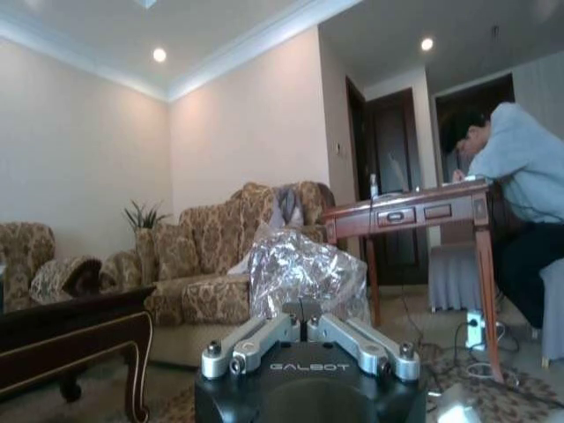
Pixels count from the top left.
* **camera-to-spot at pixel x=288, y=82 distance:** 326cm
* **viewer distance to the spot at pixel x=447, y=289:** 257cm
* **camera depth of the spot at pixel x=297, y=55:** 321cm
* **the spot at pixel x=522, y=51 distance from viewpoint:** 383cm
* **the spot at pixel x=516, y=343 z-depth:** 175cm
